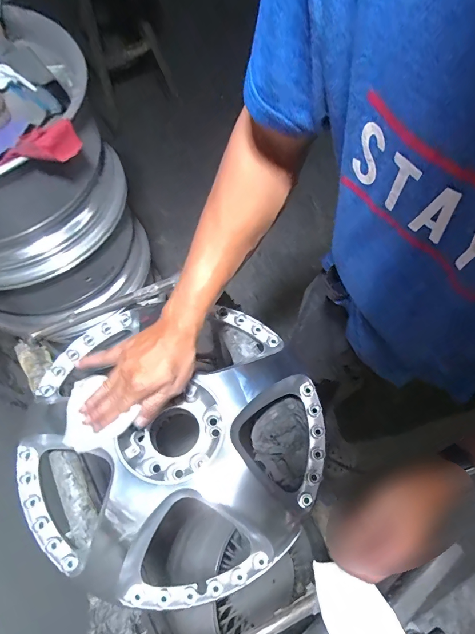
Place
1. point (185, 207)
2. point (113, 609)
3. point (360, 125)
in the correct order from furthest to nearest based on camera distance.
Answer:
point (185, 207)
point (113, 609)
point (360, 125)

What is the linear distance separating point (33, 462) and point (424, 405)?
1013mm

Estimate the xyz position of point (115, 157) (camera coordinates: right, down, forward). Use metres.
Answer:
(-0.260, -0.328, 0.834)

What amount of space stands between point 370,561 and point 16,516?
0.692 metres

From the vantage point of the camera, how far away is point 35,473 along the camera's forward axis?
446 mm

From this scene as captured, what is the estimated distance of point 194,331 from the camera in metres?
0.416

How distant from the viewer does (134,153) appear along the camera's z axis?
161.7 centimetres

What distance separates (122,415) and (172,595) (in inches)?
8.99

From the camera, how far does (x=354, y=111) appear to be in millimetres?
258

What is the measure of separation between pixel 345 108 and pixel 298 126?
0.063 m

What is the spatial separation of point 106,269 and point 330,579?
0.770 metres

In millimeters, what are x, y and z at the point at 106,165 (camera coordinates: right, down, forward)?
(-271, -300, 803)

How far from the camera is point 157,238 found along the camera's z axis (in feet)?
4.799

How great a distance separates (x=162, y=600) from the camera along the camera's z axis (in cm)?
36.8

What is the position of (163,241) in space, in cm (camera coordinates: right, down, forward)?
(-29.1, -27.7, 146.7)

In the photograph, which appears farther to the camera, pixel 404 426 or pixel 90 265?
pixel 404 426

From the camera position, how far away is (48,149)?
59.2 cm

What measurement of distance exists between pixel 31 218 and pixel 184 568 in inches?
31.05

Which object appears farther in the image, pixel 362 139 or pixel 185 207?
pixel 185 207

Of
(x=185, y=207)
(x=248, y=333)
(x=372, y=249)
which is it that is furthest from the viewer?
(x=185, y=207)

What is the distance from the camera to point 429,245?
0.269m

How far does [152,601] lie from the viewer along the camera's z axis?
1.198 feet
